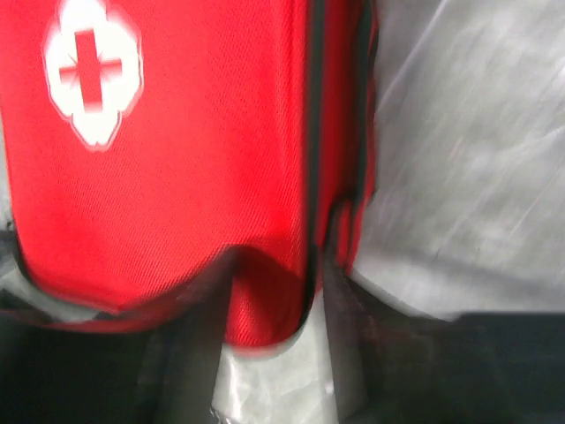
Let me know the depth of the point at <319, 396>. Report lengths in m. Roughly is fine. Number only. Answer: 0.25
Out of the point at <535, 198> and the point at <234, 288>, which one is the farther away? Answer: point at <535, 198>
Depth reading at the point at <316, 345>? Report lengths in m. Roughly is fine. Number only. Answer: 0.24
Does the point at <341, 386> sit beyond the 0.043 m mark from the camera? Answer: yes
